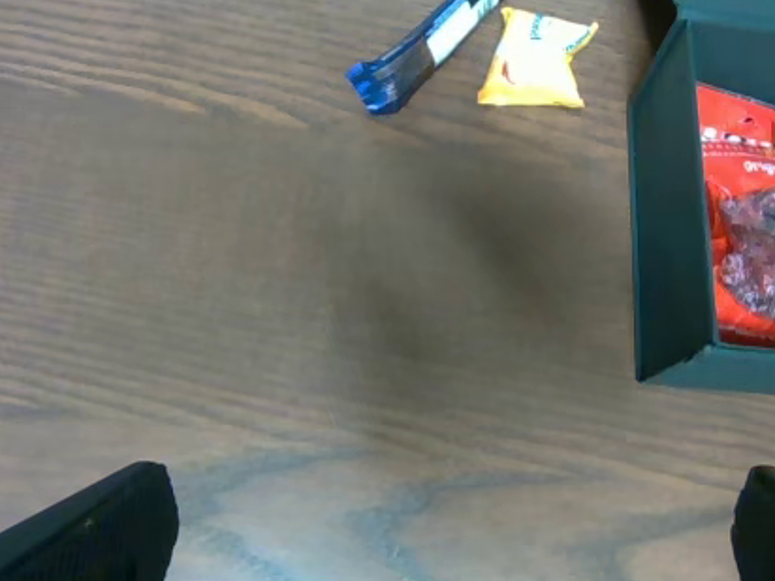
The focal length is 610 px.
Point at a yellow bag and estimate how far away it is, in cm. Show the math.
Location: (531, 81)
Endpoints: (530, 105), (545, 18)
Size in the image = √((545 - 530)² + (105 - 18)²) = 88 px
True size ≈ 5.4 cm
Distance = focal length · true size / size in the image = 610 · 5.4 / 88 = 37.4 cm
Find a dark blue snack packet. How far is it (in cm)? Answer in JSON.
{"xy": [384, 78], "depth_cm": 35.3}
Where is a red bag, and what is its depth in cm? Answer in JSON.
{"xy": [774, 282], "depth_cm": 31.2}
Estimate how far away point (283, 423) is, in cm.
30.7
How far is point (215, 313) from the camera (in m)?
0.32
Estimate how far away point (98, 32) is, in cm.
37.8
